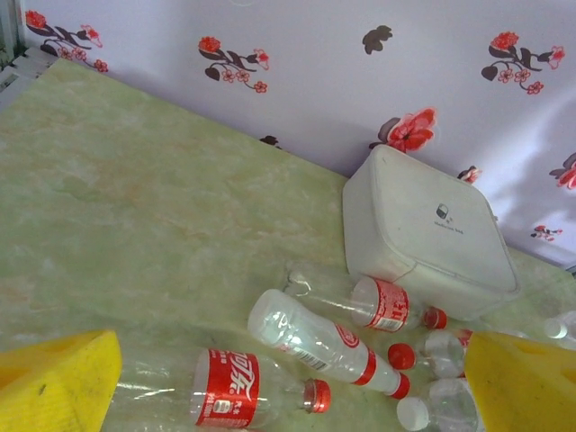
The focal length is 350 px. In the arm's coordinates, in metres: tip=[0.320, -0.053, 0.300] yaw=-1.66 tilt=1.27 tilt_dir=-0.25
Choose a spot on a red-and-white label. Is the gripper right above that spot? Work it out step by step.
Red-and-white label: pixel (382, 304)
Where the gripper would land: below the image
Error right in the image ≈ 0.230 m
Error up in the image ≈ 0.162 m
Image right, in the arm's axes = (cos(yaw), sin(yaw)) = (cos(-1.66), sin(-1.66)) = (-0.089, -0.996)
Image up, in the arm's axes = (-sin(yaw), cos(yaw)) = (0.996, -0.089)
Move = error right · image right + error up · image up = 0.230 · (-0.089, -0.996) + 0.162 · (0.996, -0.089) = (0.141, -0.243) m
Goal = tip + move = (0.320, -0.053) + (0.141, -0.243) = (0.461, -0.296) m
Distance to move = √(0.141² + (-0.243)²) = 0.281 m
Lined up (within 0.02 m)? 0.281 ≥ 0.02, so no
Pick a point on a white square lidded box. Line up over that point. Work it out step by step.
White square lidded box: pixel (423, 238)
Where the gripper would land: below the image
Error right in the image ≈ 0.289 m
Error up in the image ≈ 0.258 m
Image right, in the arm's axes = (cos(yaw), sin(yaw)) = (cos(-1.66), sin(-1.66)) = (-0.089, -0.996)
Image up, in the arm's axes = (-sin(yaw), cos(yaw)) = (0.996, -0.089)
Move = error right · image right + error up · image up = 0.289 · (-0.089, -0.996) + 0.258 · (0.996, -0.089) = (0.231, -0.311) m
Goal = tip + move = (0.320, -0.053) + (0.231, -0.311) = (0.551, -0.364) m
Distance to move = √(0.231² + (-0.311)²) = 0.387 m
Lined up to begin with (within 0.02 m)? 0.387 ≥ 0.02, so no
